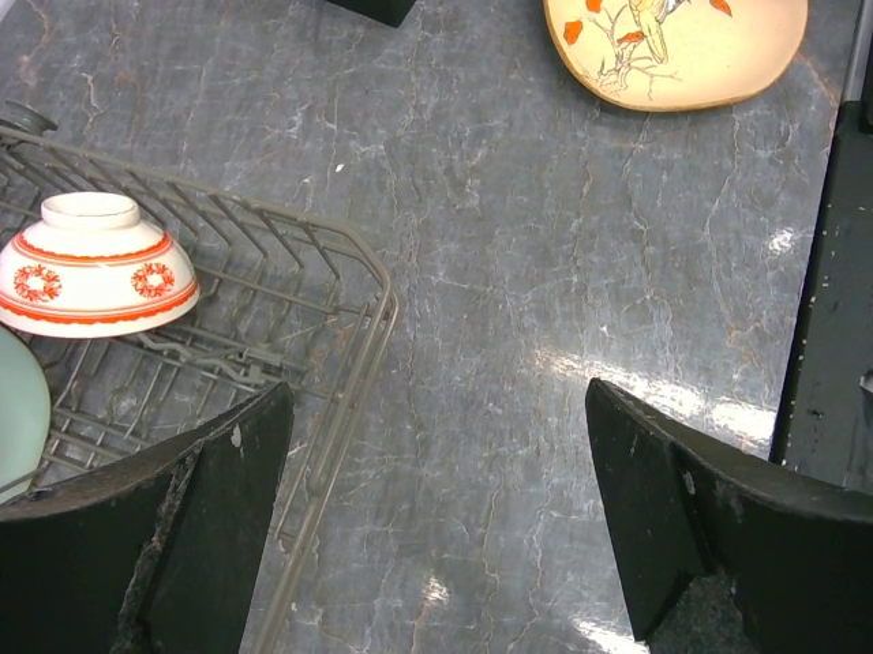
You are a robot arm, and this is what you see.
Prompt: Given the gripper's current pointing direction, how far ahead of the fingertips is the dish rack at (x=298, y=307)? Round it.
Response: 7in

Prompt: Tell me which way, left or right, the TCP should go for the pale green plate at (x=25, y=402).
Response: left

